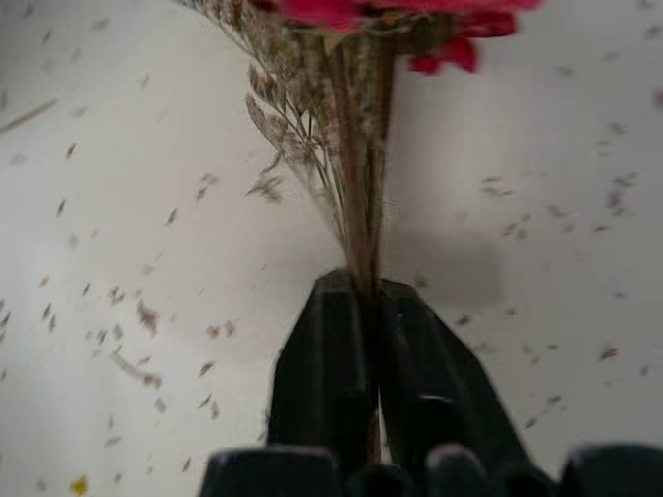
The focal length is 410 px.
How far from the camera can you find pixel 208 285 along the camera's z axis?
0.125 meters

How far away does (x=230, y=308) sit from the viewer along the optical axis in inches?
4.89

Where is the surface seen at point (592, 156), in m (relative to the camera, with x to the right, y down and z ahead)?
(0.078, -0.027, 0.119)

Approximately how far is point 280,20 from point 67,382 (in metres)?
0.122

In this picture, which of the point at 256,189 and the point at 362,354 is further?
the point at 256,189

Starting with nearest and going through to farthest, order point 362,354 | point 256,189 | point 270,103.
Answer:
1. point 362,354
2. point 270,103
3. point 256,189

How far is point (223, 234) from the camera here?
0.124 m

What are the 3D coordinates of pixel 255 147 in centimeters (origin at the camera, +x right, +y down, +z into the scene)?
(-2.1, -3.0, 12.1)

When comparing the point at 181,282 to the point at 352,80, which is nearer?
the point at 352,80

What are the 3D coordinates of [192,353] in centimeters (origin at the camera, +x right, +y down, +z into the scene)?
(-4.1, 3.3, 12.5)

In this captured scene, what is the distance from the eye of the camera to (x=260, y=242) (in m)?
0.123

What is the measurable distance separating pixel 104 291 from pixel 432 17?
11.8cm

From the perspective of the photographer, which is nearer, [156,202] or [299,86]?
[299,86]

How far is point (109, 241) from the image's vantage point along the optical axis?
0.415 ft

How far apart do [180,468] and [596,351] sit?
13.1 cm

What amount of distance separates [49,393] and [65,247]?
0.152ft

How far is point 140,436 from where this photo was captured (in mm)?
126

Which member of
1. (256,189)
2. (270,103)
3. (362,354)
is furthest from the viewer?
(256,189)

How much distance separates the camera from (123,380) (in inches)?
4.98

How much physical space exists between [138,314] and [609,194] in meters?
0.147

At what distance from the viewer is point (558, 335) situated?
0.394ft

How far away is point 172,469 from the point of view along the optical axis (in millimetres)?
126

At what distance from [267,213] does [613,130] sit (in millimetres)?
104
